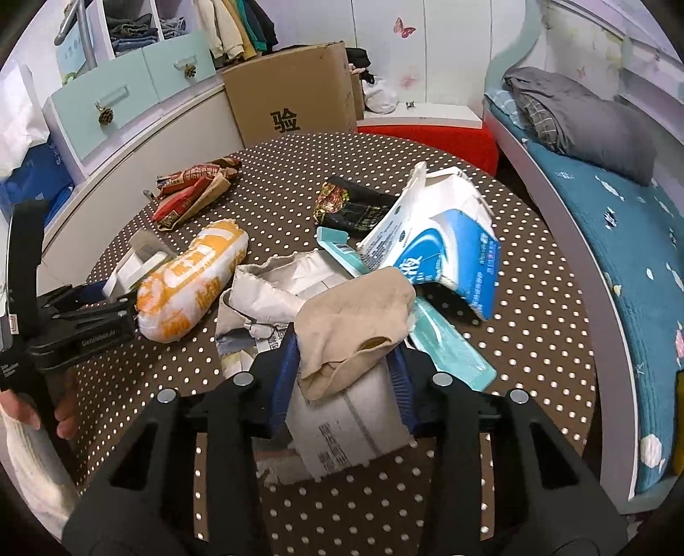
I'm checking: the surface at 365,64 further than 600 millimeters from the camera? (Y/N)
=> Y
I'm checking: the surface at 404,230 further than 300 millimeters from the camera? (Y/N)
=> N
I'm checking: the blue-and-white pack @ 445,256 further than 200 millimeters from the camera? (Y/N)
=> N
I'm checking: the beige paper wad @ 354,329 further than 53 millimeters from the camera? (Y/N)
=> Y
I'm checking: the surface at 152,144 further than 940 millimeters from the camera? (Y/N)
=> N
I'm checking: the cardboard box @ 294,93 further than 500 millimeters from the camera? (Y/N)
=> Y
